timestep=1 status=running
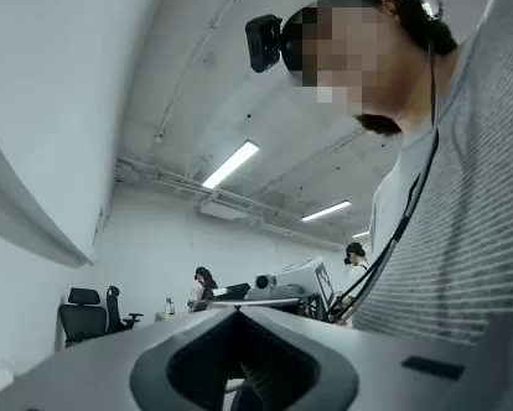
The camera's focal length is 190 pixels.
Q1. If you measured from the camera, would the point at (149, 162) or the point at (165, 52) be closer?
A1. point at (165, 52)

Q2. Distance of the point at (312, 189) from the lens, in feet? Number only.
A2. 13.9

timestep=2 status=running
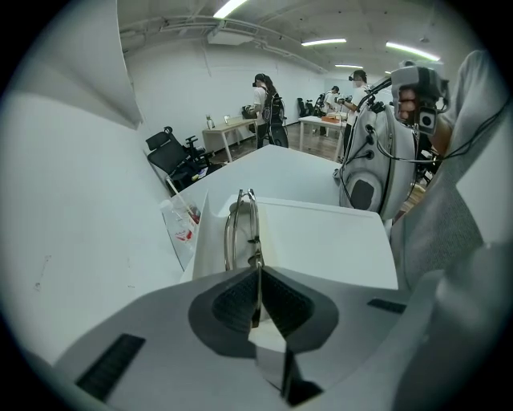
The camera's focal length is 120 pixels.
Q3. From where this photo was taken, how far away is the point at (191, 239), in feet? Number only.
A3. 1.0

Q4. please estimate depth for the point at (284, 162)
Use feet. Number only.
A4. 2.4

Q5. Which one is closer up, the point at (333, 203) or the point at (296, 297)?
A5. point at (296, 297)

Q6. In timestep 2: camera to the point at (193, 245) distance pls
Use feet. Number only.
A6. 1.1

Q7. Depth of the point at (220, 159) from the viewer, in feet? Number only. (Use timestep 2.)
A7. 9.8

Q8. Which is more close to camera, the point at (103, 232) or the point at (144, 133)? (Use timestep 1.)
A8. point at (144, 133)

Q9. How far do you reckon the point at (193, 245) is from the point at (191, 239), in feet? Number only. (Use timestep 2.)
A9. 0.1

